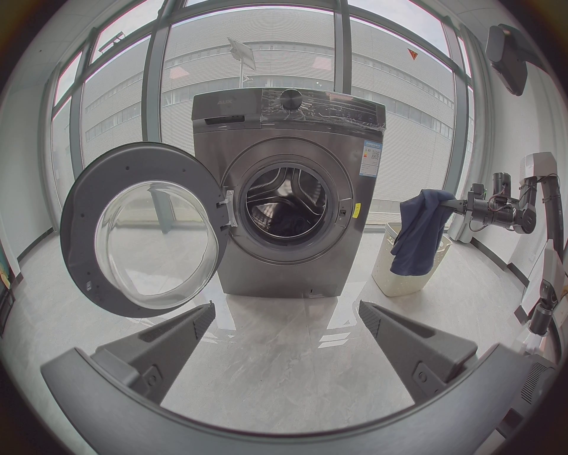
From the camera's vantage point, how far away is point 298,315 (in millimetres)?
639

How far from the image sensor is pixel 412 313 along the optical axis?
0.589 metres

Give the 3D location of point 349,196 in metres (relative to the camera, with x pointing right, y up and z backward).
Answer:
(0.217, 0.100, -0.482)

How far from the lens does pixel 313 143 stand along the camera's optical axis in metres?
0.403

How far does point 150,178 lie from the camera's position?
254 millimetres

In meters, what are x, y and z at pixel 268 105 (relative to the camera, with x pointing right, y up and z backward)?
(-0.042, 0.325, -0.347)

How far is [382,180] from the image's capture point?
4.020ft

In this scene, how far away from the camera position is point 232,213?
510mm

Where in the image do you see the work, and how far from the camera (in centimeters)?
(420, 237), 35.0 centimeters

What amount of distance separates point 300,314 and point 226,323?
330mm

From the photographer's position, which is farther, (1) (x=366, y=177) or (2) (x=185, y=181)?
(1) (x=366, y=177)

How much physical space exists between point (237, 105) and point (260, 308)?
783 mm

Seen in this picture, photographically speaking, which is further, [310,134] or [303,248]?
[303,248]

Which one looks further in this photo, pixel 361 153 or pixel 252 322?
pixel 252 322

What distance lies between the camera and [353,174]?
1.448ft

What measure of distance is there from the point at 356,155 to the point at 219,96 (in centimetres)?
43.3

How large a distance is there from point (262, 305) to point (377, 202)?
1335 mm

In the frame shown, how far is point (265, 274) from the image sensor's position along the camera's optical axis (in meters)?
0.630
